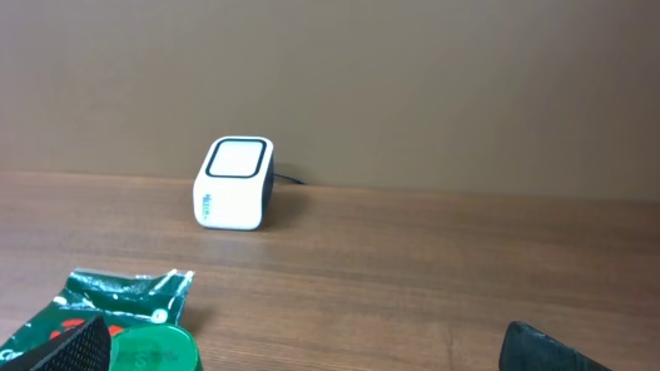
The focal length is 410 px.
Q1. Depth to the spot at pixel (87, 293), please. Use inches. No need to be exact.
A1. ~14 in

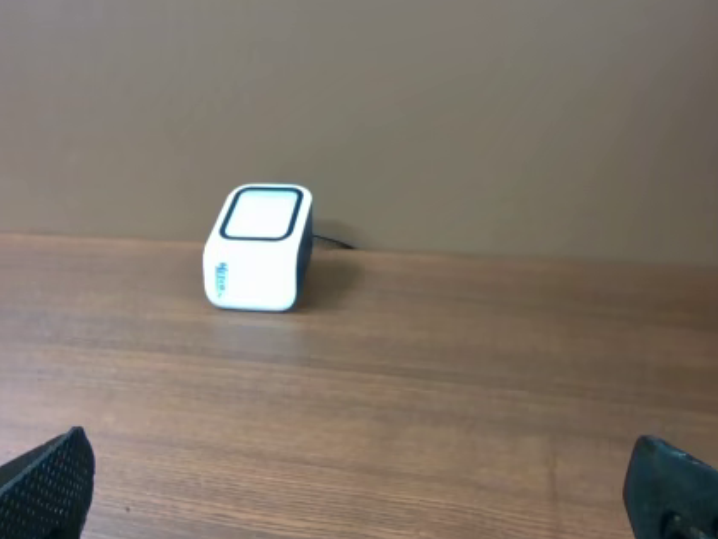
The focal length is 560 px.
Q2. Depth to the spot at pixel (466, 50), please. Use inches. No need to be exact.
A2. ~21 in

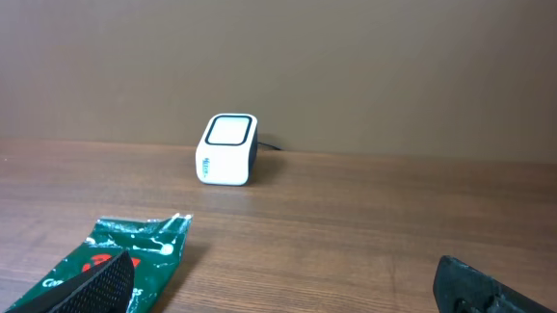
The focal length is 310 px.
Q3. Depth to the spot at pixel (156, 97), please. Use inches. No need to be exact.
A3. ~26 in

